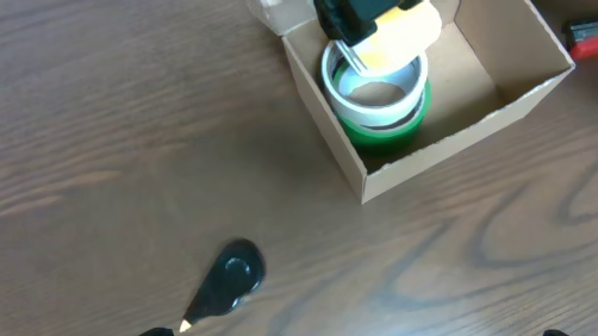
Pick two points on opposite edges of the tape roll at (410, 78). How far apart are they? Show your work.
Actual size ≈ 8.0 cm
Edge pixels: (322, 80), (422, 93)
Size in the image = √((422 − 322)² + (93 − 80)²) = 101 px
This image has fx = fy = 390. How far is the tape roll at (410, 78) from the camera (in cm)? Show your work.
Depth = focal length × actual size / size in the image = 390 × 8.0 / 101 = 30.9 cm
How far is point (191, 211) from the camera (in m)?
0.379
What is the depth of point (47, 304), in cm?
36.4
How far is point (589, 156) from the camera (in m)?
0.387
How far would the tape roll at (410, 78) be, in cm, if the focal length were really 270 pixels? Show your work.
Depth = focal length × actual size / size in the image = 270 × 8.0 / 101 = 21.4 cm
